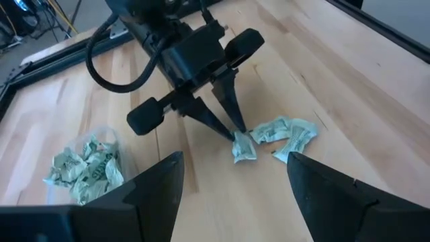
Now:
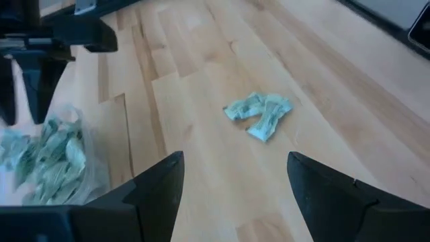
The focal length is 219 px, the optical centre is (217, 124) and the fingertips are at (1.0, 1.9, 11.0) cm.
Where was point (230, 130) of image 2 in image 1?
[256, 153]
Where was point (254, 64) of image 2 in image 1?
[279, 88]
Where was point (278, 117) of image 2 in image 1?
[304, 143]
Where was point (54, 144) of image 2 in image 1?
[94, 164]
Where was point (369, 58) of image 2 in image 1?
[398, 82]
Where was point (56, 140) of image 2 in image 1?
[96, 160]
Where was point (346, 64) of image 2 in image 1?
[374, 89]
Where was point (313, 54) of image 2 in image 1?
[339, 79]
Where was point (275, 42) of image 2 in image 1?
[299, 66]
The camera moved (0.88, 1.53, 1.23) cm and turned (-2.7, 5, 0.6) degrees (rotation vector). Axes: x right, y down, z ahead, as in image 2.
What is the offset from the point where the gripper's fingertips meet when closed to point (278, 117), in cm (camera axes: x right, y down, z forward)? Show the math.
Same point in image 1: (304, 143)
Lens distortion: small
With the camera's turn undone = (304, 143) rotated by (2.7, -5, -0.6) degrees = (282, 131)
Parallax in y = 131 - 117 = 14 px
Pixels from centre = 131 - 124 = 7 px
Depth = (focal length · move down - pixels from centre · move ahead) / parallax = (219 · 1.53 - 7 · 1.23) / 14 = (335.07 - 8.61) / 14 = 326.46 / 14 = 23.3 cm
Right of the camera = (x - centre x) · depth / focal length = (278 - 217) · 23.3 / 219 = 6.5 cm
Down from the camera = (y - centre y) · depth / focal length = (117 - 124) · 23.3 / 219 = -0.7 cm
From the fingertips = (right, down, depth) - fingertips = (6.5, -0.7, 23.3) - (1.0, 1.9, 11.0) = (5.5, -2.6, 12.3) cm
Between the fingers? no
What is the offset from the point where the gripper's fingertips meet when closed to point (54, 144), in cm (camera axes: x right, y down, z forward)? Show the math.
Same point in image 1: (94, 164)
Lens distortion: small, but there's too little parallax to triangulate reliably
Depth by eye ≈ 23.0 cm
Right of the camera ≈ -17.4 cm
Down from the camera ≈ 2.1 cm
From the fingertips = (right, down, depth) - fingertips = (-17.4, 2.1, 23.0) - (1.0, 1.9, 11.0) = (-18.4, 0.2, 12.0) cm
Between the fingers? no
